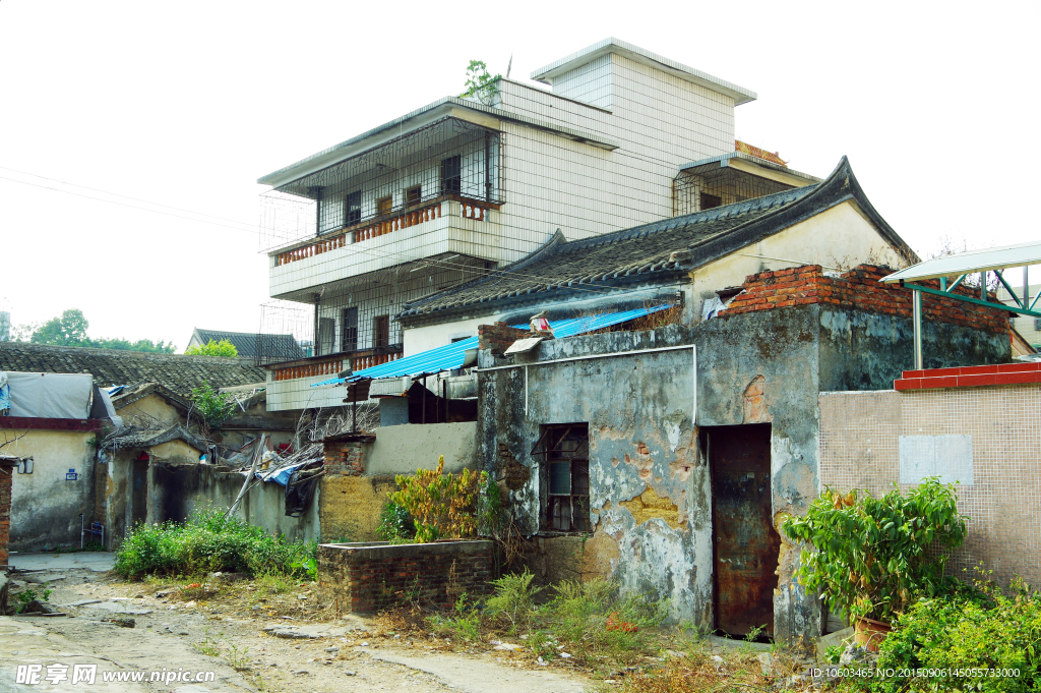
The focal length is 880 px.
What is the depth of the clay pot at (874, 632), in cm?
677.7
